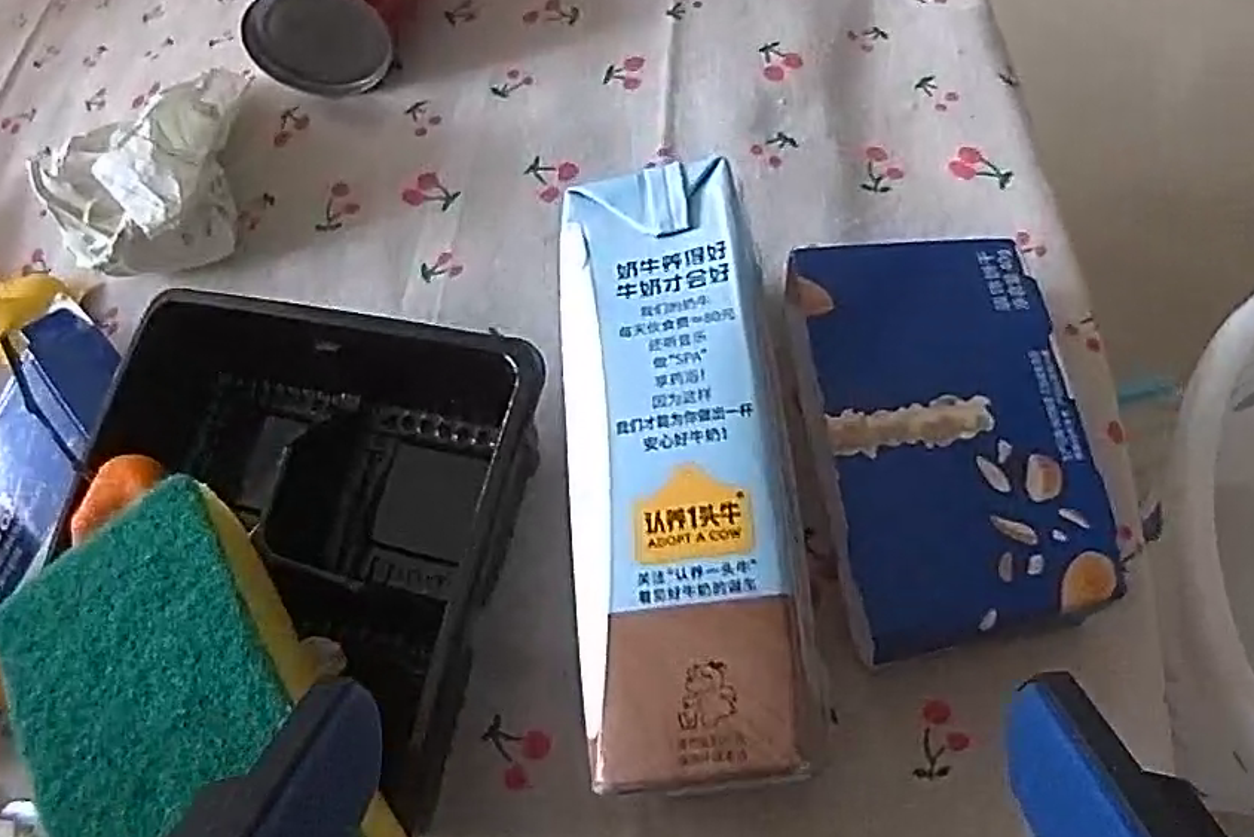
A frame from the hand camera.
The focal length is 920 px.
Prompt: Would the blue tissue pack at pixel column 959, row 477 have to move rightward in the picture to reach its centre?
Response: no

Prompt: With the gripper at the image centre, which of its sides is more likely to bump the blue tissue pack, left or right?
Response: right

